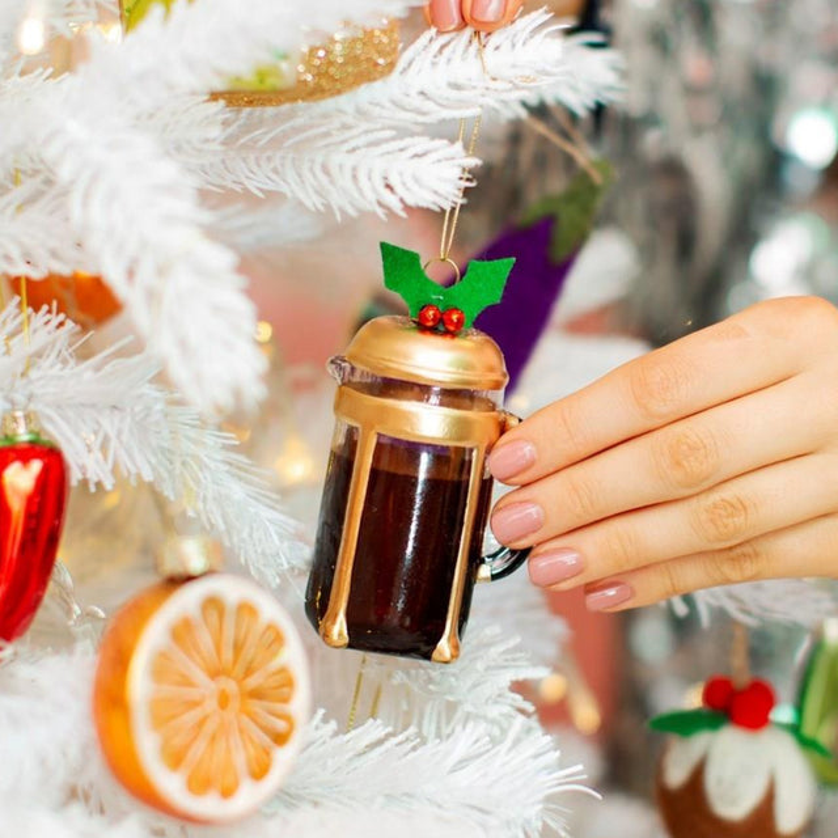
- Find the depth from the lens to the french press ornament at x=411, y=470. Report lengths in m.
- 0.441 m
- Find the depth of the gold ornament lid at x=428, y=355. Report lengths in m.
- 0.431 m
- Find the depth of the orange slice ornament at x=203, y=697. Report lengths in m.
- 0.379 m
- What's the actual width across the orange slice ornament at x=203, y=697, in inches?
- 2.4 in
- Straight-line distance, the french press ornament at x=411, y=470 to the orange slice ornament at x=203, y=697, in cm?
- 9.7 cm
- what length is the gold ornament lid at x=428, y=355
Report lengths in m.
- 0.045 m
